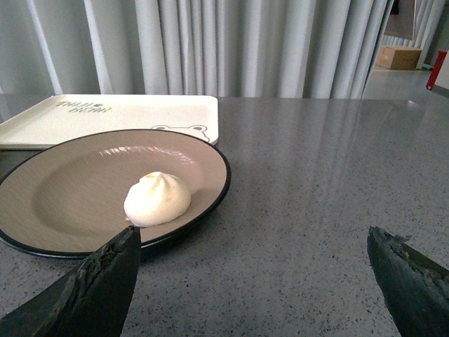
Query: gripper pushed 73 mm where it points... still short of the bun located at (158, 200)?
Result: Yes.
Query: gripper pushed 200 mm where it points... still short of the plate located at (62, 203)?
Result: No.
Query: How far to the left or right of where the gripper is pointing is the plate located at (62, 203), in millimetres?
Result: Left: 174 mm.
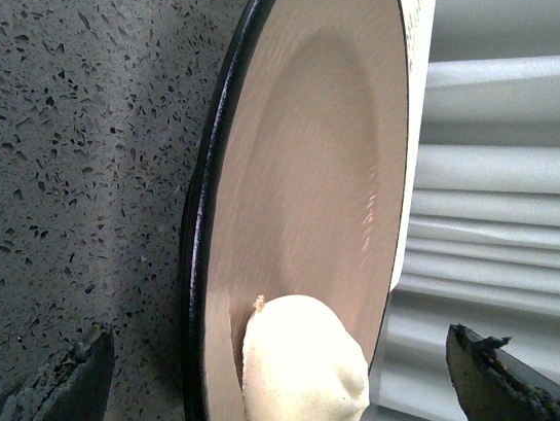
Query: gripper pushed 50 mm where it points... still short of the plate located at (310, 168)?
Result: Yes.
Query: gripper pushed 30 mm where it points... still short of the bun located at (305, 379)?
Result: No.
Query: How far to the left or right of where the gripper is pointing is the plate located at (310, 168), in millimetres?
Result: Right: 27 mm.
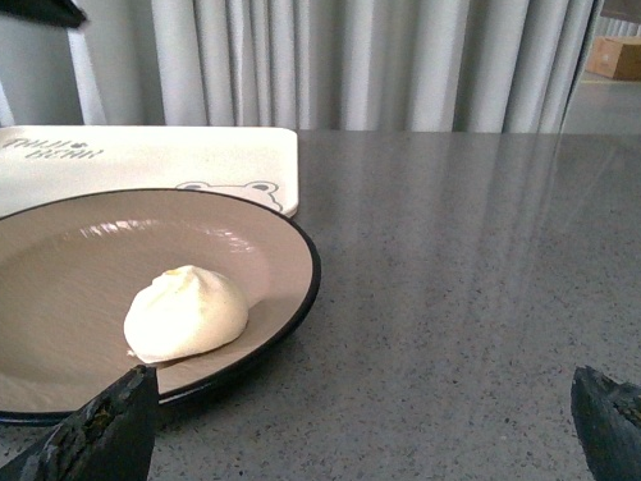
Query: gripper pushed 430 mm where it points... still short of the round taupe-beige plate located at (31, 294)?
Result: No.
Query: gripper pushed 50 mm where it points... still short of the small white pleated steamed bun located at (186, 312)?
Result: Yes.
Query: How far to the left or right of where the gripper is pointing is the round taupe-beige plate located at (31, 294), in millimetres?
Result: Left: 176 mm.
